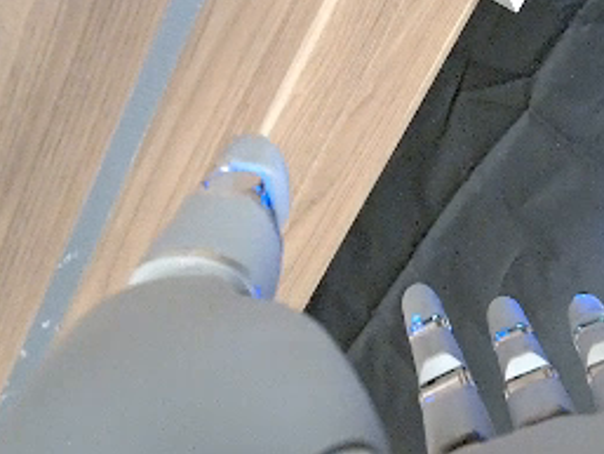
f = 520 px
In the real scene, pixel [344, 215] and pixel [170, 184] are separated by 0.209 meters, point to point.
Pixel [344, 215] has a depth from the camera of 0.571 meters.
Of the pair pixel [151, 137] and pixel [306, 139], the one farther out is pixel [306, 139].
